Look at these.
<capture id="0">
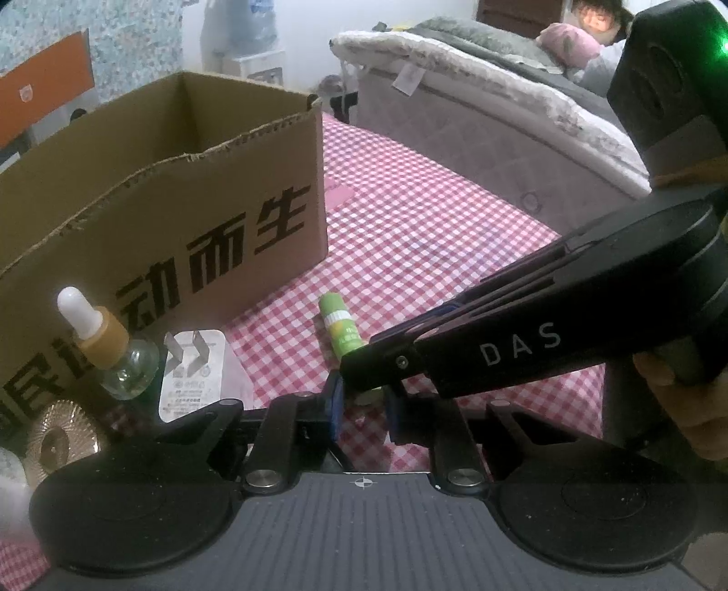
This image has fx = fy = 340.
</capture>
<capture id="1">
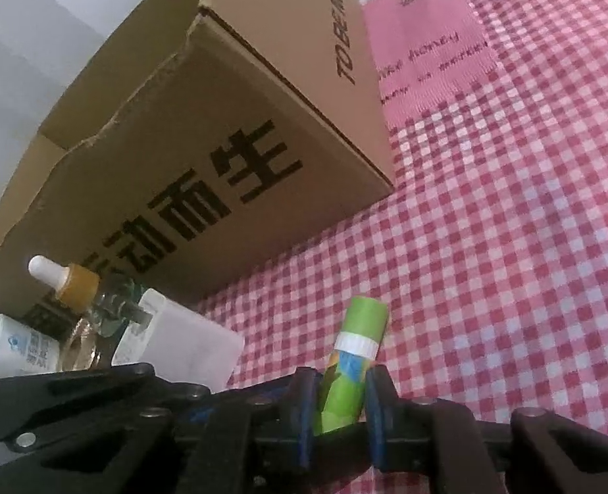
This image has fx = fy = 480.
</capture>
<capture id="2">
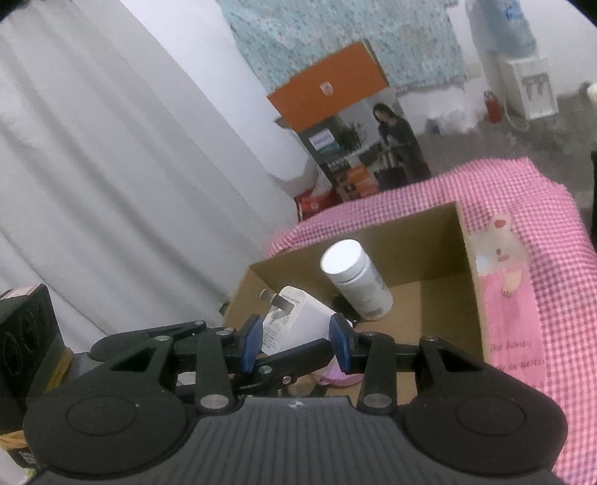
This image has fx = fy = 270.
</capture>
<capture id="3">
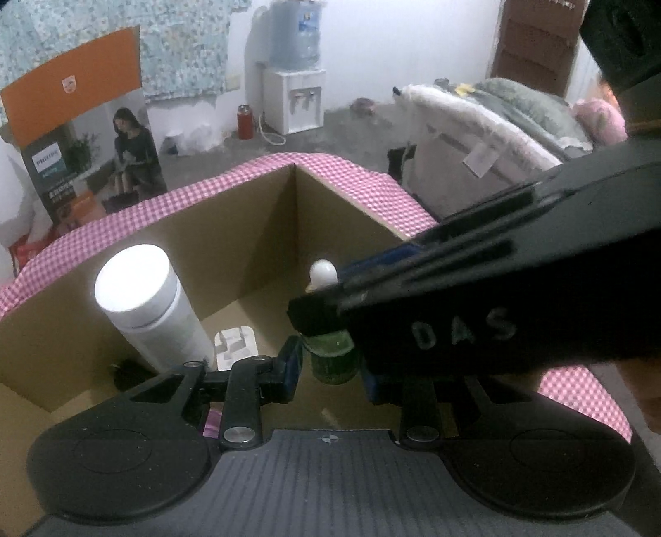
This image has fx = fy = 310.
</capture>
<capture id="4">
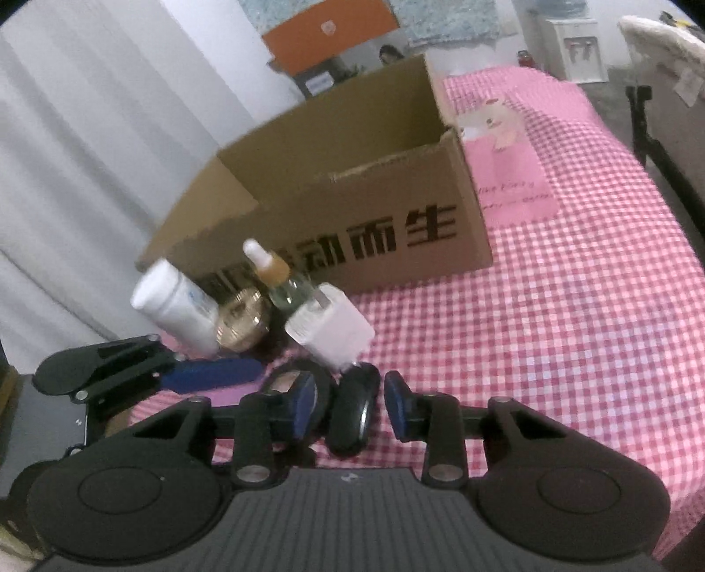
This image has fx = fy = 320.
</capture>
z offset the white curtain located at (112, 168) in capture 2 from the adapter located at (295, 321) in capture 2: 83.3 centimetres.
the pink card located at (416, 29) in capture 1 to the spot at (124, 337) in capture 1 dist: 21.7 centimetres.
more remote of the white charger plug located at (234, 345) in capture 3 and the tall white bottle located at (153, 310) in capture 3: The white charger plug.
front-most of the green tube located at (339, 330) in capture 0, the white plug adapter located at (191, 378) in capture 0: The white plug adapter.
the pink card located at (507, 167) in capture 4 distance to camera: 25.9 centimetres.
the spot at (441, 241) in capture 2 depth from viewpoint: 27.9 centimetres.
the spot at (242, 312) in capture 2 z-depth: 36.5 centimetres.
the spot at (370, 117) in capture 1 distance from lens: 21.0 centimetres.
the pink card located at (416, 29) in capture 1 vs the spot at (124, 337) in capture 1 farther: The pink card located at (416, 29) in capture 1.
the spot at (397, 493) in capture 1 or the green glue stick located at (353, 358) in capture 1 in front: The spot at (397, 493) in capture 1.
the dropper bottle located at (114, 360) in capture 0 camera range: 9.9 centimetres.
